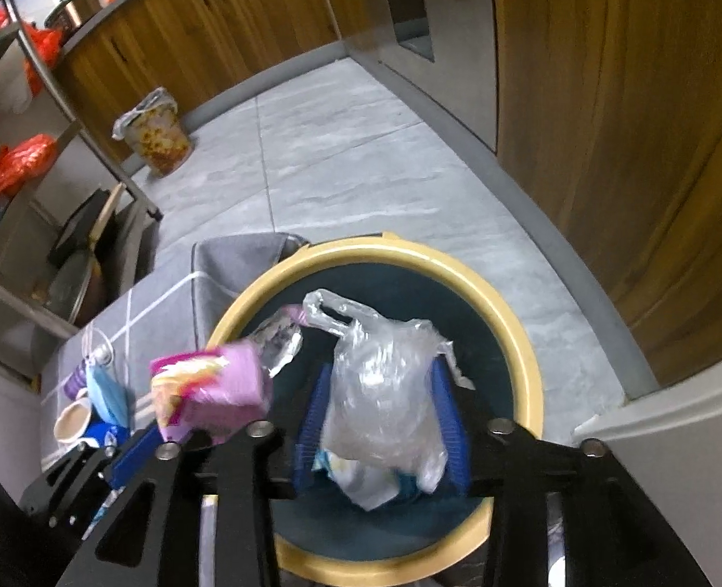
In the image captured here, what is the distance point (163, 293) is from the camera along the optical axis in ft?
1.144

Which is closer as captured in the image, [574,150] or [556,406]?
[574,150]

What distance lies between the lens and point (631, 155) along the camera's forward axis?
19.8 cm

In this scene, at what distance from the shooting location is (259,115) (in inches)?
40.88

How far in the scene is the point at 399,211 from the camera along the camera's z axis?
0.613 metres

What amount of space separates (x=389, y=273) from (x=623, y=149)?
26.0 centimetres

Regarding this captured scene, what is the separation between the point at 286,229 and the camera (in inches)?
26.60

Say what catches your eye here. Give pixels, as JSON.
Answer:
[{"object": "clear bag", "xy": [382, 392]}]

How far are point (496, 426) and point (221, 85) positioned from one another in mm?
1493

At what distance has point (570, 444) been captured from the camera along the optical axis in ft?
1.123

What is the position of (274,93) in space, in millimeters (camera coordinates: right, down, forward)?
(-377, -832, 1121)

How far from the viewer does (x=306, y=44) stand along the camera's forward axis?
1037 millimetres

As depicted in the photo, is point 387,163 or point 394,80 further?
point 394,80

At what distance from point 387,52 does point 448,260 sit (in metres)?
0.777

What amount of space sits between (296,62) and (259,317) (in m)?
1.318

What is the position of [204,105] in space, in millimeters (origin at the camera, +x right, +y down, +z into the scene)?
(-700, -812, 1105)

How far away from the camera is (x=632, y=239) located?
24.5cm

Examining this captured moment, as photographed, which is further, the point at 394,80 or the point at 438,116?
the point at 394,80
